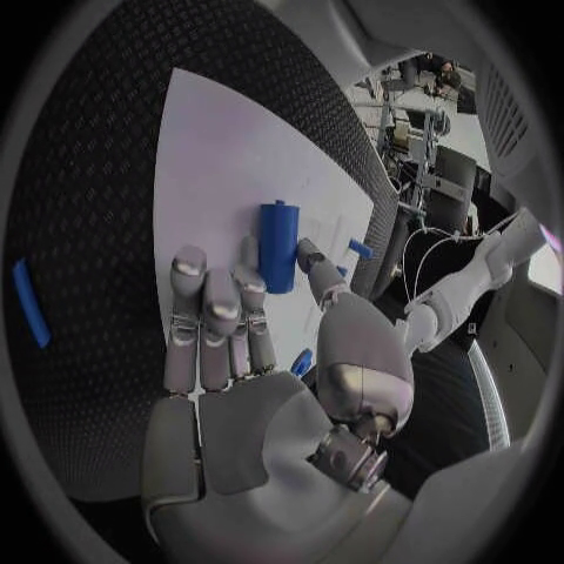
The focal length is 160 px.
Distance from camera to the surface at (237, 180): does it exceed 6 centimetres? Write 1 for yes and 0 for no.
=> 1
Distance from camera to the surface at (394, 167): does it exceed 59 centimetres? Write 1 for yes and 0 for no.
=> 1
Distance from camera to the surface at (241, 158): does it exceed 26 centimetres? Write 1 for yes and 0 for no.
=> 0
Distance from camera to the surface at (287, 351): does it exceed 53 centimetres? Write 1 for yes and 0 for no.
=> 0
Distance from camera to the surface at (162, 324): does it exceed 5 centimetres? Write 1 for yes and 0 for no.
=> 1
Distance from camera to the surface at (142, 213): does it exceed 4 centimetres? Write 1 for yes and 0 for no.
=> 1
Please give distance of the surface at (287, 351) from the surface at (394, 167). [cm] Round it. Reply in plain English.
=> Approximately 135 centimetres.
